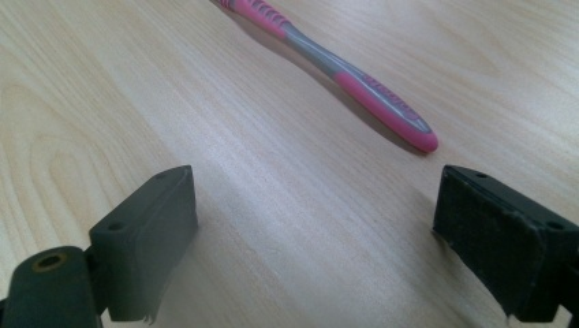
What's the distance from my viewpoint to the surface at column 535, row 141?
I'd estimate 119 mm.
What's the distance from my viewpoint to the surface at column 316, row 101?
I'd estimate 129 mm.
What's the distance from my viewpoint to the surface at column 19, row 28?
I'd estimate 152 mm.
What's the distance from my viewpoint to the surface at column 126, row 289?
I'd estimate 60 mm.
